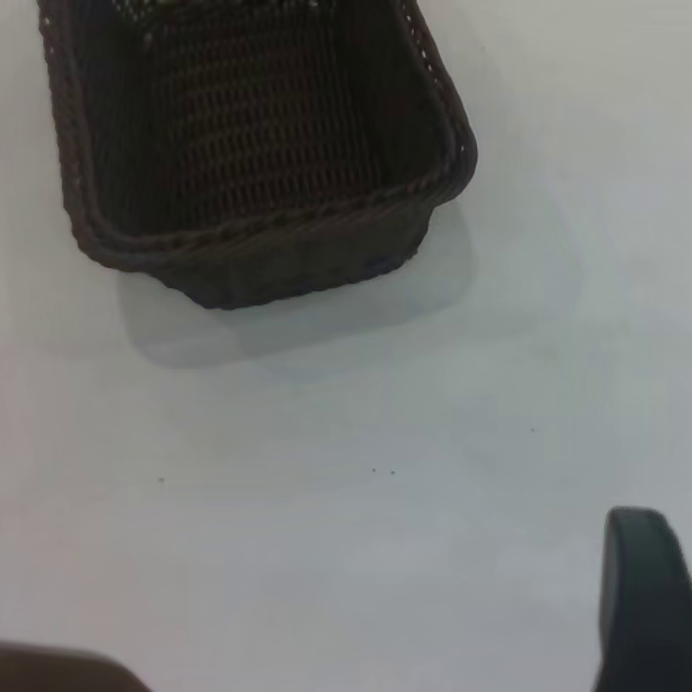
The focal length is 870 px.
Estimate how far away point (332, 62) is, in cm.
58.6
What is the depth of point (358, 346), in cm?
49.3
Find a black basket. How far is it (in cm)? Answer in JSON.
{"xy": [250, 143], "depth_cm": 54.8}
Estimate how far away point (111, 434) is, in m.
0.461
